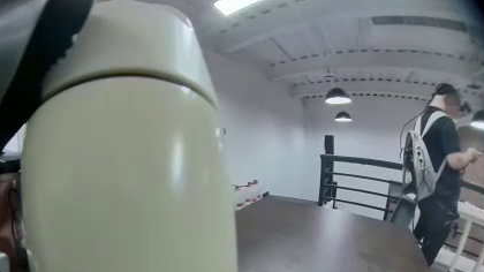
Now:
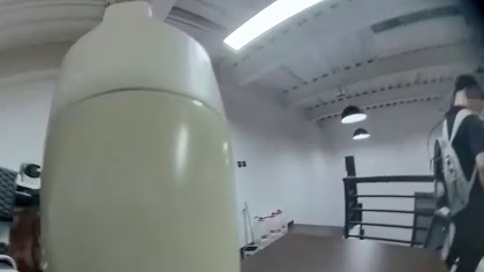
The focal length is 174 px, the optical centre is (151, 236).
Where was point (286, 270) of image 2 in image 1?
[261, 229]
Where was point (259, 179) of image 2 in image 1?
[238, 148]
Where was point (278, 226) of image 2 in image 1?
[253, 196]
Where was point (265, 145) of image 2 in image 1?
[246, 115]
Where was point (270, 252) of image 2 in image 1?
[245, 214]
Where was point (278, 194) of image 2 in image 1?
[255, 164]
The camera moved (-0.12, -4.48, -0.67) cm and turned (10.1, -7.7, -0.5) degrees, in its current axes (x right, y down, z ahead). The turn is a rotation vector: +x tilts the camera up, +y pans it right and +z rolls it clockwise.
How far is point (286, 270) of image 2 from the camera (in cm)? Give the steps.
In image 1: (261, 229)
Lens distortion: too large to triangulate
Estimated depth ≈ 50.4 cm
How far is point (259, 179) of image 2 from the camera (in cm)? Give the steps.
In image 1: (238, 148)
Lens distortion: too large to triangulate
Estimated depth ≈ 230.8 cm
